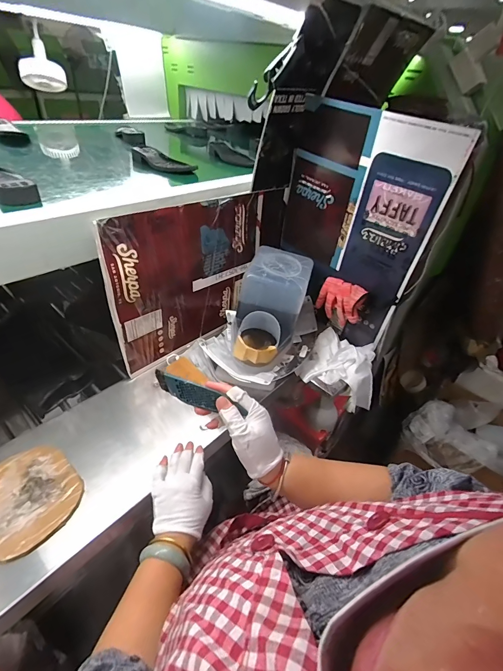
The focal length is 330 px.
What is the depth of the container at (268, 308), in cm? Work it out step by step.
Endpoints: (299, 255), (274, 357)
Actual size ≈ 22.7 cm
Size in pixels = √((299 − 274)² + (357 − 255)²) = 105 px
Depth = focal length × actual size / size in pixels = 330 × 22.7 / 105 = 71.3 cm
